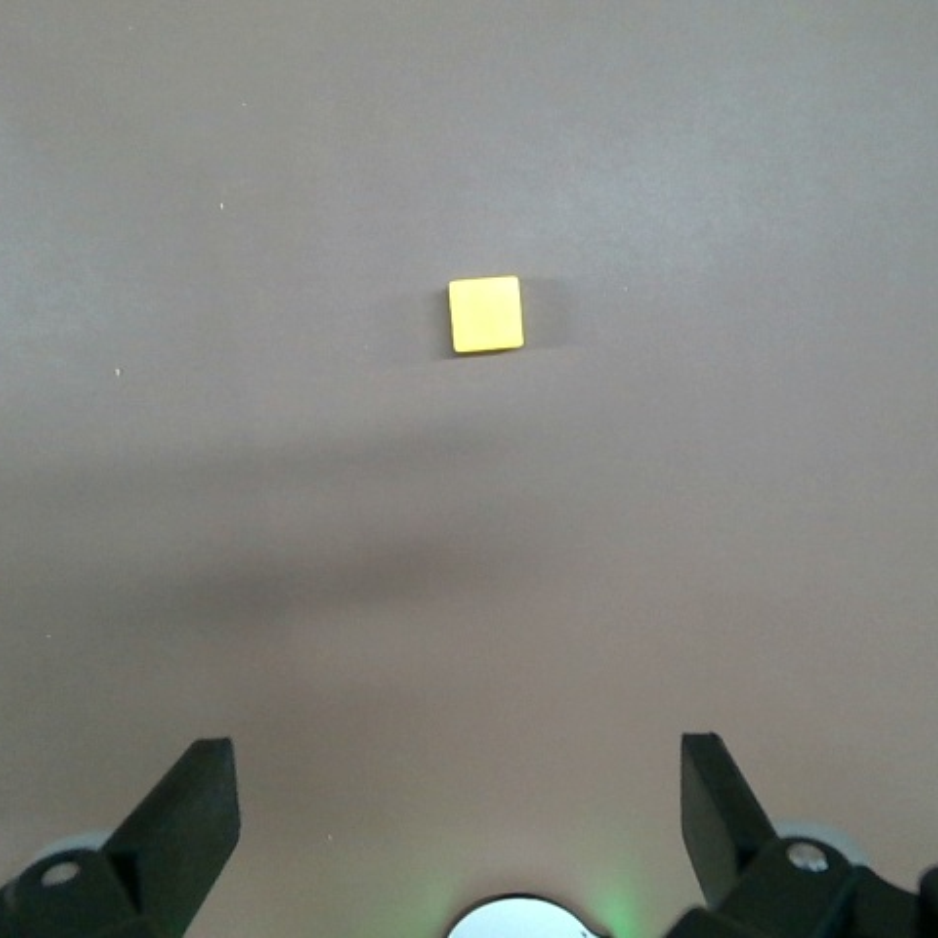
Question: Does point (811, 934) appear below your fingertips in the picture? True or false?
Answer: True

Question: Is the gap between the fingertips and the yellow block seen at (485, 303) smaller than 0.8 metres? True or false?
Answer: True

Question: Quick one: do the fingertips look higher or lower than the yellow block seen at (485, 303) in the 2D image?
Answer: Lower

